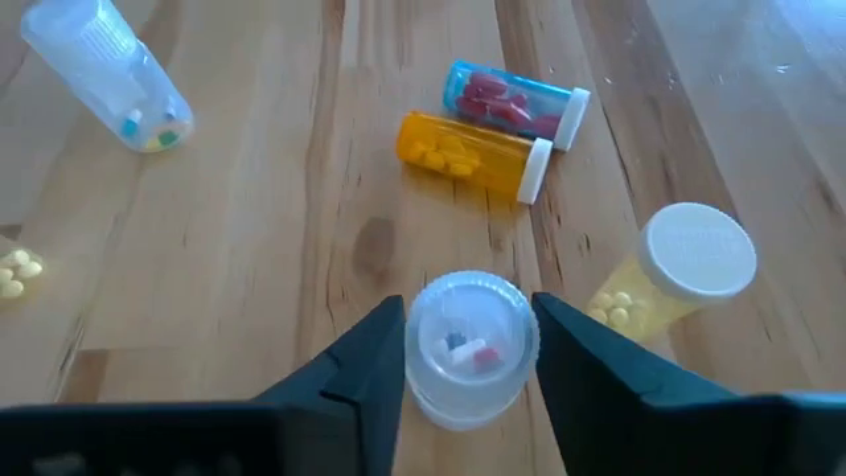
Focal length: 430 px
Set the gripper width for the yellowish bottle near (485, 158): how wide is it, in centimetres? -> 2.2 centimetres
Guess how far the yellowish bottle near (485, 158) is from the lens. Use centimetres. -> 17.5 centimetres
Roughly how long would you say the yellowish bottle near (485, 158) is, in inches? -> 2.5 inches
